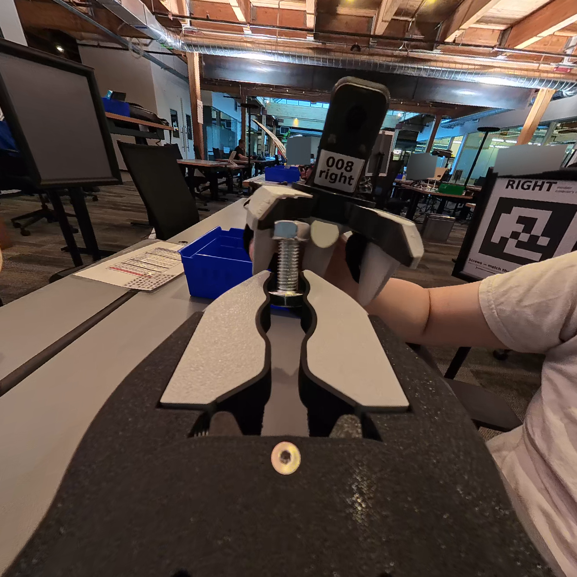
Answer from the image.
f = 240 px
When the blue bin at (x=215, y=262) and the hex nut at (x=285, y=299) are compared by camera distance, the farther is the blue bin.
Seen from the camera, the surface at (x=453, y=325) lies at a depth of 35.0 cm.
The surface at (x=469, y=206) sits 286.1 cm from the camera.
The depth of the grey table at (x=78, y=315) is 42.1 cm.
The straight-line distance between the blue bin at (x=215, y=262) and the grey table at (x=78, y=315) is 25.0 cm.
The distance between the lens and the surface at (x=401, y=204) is 444.1 cm.
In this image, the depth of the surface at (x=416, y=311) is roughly 36.7 cm.
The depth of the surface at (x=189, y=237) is 94.7 cm.
